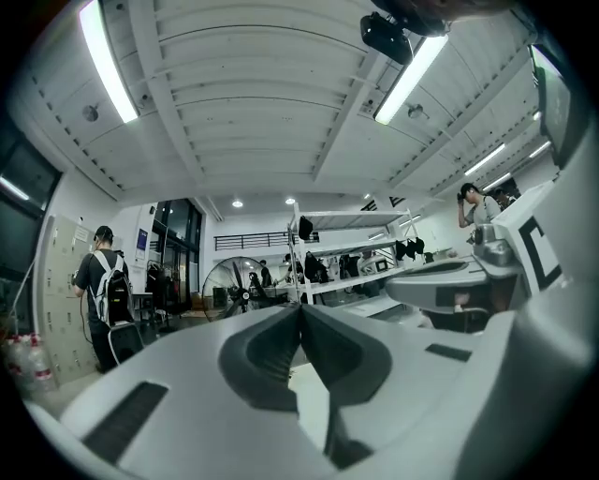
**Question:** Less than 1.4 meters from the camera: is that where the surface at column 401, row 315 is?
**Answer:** Nope

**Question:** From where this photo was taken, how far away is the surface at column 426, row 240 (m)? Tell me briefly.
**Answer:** Somewhere near 4.5 meters.

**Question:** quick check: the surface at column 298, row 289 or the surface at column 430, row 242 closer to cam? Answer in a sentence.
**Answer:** It's the surface at column 298, row 289.

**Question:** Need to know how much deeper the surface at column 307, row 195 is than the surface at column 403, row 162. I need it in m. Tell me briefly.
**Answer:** Estimated 4.0 meters.

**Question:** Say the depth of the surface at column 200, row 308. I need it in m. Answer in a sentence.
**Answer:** I'd say 4.2 meters.

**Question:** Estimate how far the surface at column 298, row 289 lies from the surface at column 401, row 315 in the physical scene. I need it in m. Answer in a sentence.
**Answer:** It comes to 1.9 meters.

